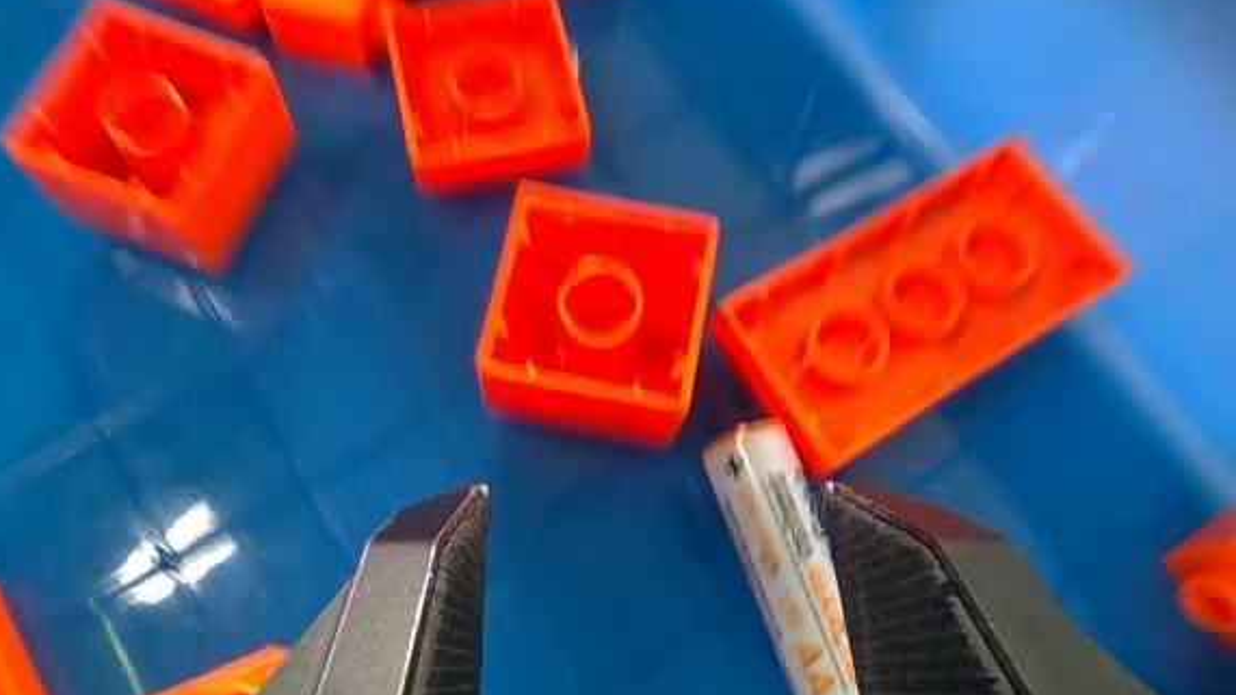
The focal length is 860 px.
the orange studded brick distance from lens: 14.3 centimeters
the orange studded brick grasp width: 3.4 centimeters
